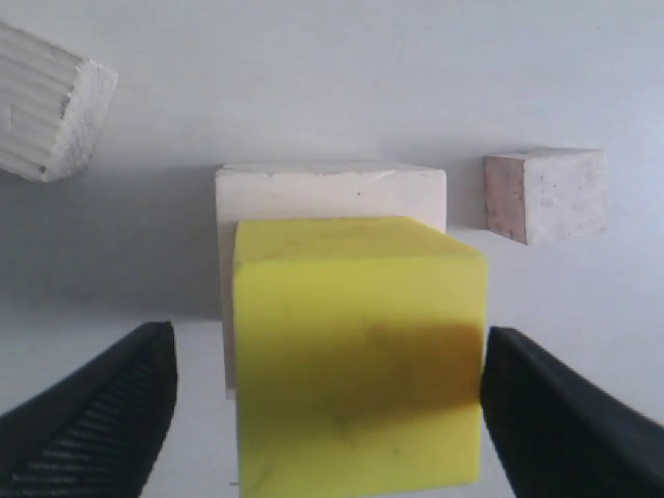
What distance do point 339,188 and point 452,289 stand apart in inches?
2.58

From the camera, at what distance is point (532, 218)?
0.752ft

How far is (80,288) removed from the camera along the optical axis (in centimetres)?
24.1

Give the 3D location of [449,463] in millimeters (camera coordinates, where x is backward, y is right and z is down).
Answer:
(-125, 29, 58)

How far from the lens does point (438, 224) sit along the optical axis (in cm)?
17.9

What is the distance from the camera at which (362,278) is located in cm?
11.4

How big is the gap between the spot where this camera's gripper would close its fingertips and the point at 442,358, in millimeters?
25

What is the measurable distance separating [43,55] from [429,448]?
177 mm

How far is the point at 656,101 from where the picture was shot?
0.27m

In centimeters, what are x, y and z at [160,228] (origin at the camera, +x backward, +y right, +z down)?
(-24.3, -8.0, 0.1)

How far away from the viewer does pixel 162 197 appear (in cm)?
24.1

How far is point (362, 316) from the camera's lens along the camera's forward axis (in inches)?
4.55

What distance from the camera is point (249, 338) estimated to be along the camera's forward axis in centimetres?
11.2

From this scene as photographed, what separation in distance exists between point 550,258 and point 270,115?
167 millimetres

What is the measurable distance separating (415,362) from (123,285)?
172 millimetres

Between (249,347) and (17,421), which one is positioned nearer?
(17,421)

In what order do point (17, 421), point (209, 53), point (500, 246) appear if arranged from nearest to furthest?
point (17, 421) → point (209, 53) → point (500, 246)

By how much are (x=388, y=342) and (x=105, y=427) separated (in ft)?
0.20

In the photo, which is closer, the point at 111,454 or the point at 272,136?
the point at 111,454

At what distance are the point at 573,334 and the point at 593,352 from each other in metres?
0.02

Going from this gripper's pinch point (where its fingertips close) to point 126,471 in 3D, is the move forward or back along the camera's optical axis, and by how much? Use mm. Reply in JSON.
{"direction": "back", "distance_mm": 25}

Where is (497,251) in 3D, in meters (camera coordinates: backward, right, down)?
(-0.272, 0.089, 0.014)

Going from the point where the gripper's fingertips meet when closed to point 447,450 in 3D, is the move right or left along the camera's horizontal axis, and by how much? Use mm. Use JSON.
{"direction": "right", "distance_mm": 27}

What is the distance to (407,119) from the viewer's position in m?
0.25

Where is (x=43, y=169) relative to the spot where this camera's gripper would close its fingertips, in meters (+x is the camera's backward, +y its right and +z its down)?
(-0.066, -0.105, -0.052)

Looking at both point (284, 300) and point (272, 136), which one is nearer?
point (284, 300)

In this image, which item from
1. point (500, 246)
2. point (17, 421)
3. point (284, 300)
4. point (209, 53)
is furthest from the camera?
point (500, 246)
